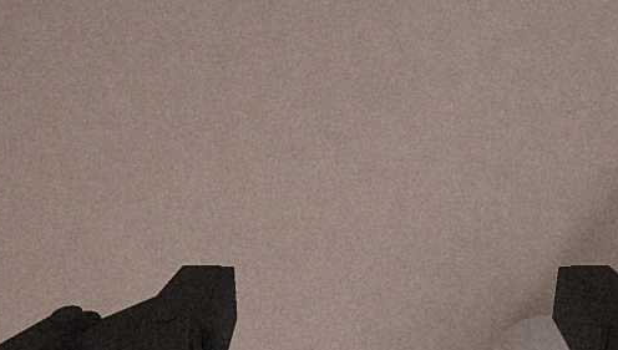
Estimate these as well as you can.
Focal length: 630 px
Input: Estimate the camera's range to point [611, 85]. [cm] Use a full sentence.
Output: In camera coordinates, point [611, 85] has a depth of 16.8 cm.
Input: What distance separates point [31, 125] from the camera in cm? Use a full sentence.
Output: The picture puts point [31, 125] at a depth of 17.9 cm.
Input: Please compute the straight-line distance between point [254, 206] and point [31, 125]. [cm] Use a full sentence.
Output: The real-world distance between point [254, 206] and point [31, 125] is approximately 6.5 cm.
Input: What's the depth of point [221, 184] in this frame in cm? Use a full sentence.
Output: In this image, the depth of point [221, 184] is roughly 18.3 cm.
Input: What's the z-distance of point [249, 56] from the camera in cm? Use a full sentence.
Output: Point [249, 56] is at a depth of 16.9 cm.
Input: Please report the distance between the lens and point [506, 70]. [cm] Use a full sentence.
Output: The range from the camera to point [506, 70] is 16.8 cm.
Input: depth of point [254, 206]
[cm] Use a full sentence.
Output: Looking through the camera, point [254, 206] is about 18.6 cm away.
